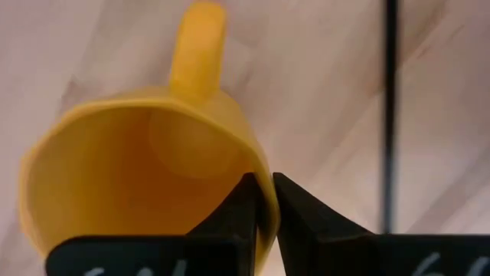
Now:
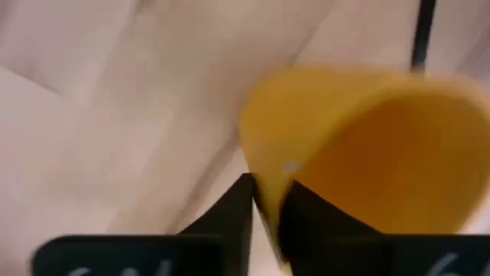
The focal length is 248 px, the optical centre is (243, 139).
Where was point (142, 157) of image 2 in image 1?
out of view
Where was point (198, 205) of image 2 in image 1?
out of view
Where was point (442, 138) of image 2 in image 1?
out of view
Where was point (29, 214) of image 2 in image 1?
out of view
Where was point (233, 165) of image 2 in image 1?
out of view
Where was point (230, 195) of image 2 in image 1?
on the gripper
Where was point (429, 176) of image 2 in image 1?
out of view
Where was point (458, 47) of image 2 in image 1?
[422, 201]
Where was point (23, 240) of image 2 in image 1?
out of view
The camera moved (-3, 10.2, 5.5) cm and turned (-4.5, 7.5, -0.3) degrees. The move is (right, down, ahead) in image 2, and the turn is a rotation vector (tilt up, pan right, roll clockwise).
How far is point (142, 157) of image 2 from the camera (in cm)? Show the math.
Same point in image 1: out of view, so can't triangulate
Depth by eye ≈ 15.6 cm
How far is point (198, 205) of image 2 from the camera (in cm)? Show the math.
Same point in image 1: out of view, so can't triangulate
Depth by eye ≈ 18.0 cm
